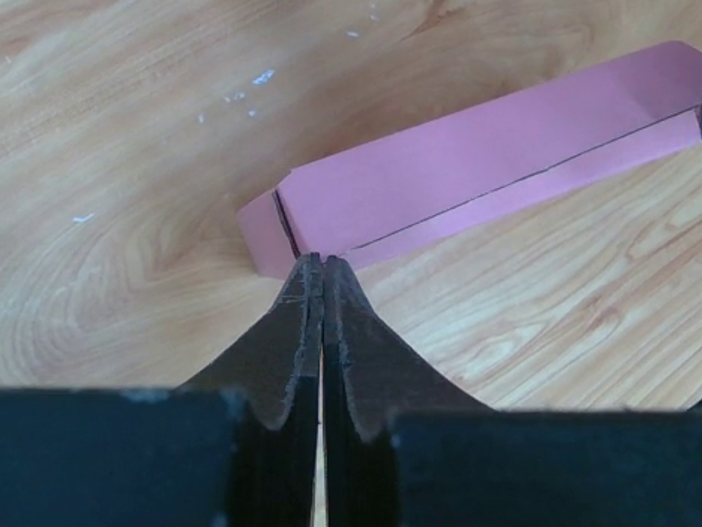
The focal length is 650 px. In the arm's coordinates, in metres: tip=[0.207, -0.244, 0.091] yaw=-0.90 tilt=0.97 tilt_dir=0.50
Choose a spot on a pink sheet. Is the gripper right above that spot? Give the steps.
Pink sheet: at (375, 200)
Where the gripper would land: (273, 259)
Offset right in the picture ≈ 0.012 m
Offset up in the picture ≈ 0.017 m
Picture right, in the arm's axes = (cos(yaw), sin(yaw)) = (cos(-0.90), sin(-0.90)) = (0.622, -0.783)
Picture up, in the arm's axes = (-sin(yaw), cos(yaw)) = (0.783, 0.622)
Move = offset right × picture right + offset up × picture up = 0.012 × (0.622, -0.783) + 0.017 × (0.783, 0.622) = (0.021, 0.001) m
New position = tip + move = (0.207, -0.244) + (0.021, 0.001) = (0.228, -0.243) m
Length of the move = √(0.021² + 0.001²) = 0.021 m
Lined up (within 0.02 m)? 0.021 ≥ 0.02, so no
